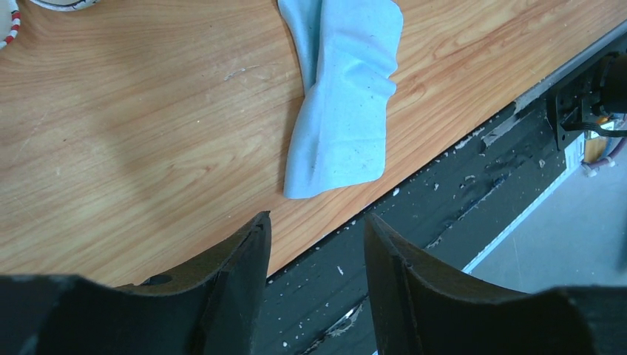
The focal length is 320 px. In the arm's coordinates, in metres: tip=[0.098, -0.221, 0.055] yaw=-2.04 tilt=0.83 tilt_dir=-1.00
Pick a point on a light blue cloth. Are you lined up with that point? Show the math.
Light blue cloth: pixel (336, 155)
Going straight down, the gripper lands at: (274, 194)
Gap right in the image ≈ 0.042 m
Gap up in the image ≈ 0.021 m
Image right, in the arm's axes = (cos(yaw), sin(yaw)) = (cos(-2.04), sin(-2.04)) = (-0.452, -0.892)
Image up, in the arm's axes = (-sin(yaw), cos(yaw)) = (0.892, -0.452)
Move = gap right × image right + gap up × image up = 0.042 × (-0.452, -0.892) + 0.021 × (0.892, -0.452) = (0.000, -0.047) m
Target = tip + move = (0.098, -0.221) + (0.000, -0.047) = (0.098, -0.268) m
Distance to move = √(0.000² + (-0.047)²) = 0.047 m
Lined up (within 0.02 m)? 0.047 ≥ 0.02, so no
